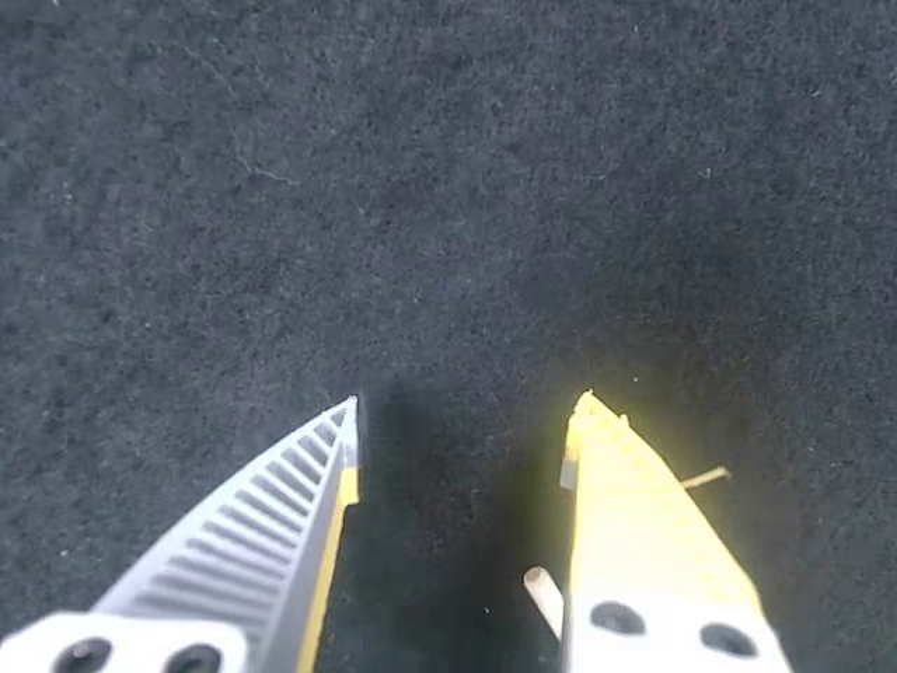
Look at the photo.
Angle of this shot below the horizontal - 78 deg
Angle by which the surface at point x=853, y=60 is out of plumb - 90 deg
